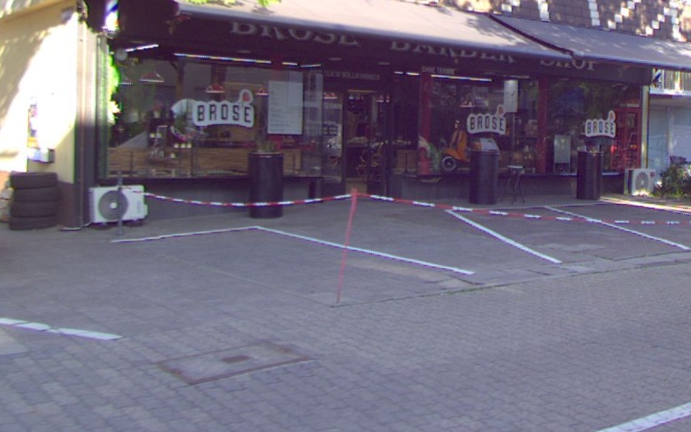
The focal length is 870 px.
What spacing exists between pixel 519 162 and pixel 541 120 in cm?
223

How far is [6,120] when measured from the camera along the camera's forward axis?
55.1 ft

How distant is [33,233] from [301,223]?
11.9ft

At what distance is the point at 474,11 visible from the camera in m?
14.7

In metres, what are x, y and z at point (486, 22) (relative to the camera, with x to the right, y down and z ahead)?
(2.33, -3.06, 14.04)

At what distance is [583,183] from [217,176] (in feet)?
25.9

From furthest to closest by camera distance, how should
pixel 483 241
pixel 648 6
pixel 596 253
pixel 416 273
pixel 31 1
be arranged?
pixel 648 6, pixel 31 1, pixel 483 241, pixel 596 253, pixel 416 273

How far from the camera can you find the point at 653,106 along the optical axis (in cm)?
2055

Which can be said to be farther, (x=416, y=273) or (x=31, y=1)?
(x=31, y=1)

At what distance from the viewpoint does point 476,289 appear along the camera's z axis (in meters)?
7.92

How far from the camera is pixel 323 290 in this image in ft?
26.1

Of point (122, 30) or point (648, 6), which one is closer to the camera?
point (122, 30)

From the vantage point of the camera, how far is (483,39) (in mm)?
12424

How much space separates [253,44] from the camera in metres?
14.3

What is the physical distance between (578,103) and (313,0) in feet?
36.6

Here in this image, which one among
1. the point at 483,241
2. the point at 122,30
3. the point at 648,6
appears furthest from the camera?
the point at 648,6

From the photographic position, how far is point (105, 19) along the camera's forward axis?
1288 centimetres

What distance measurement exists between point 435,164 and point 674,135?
7.57 meters

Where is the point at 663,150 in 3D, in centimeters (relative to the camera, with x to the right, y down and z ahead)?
(791, -152, 2081)

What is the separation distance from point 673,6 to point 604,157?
4.23 m

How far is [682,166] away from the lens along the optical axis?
19.1 meters

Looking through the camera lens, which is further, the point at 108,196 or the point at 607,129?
the point at 607,129

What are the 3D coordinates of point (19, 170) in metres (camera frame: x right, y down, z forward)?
(-4.79, -0.69, 13.89)
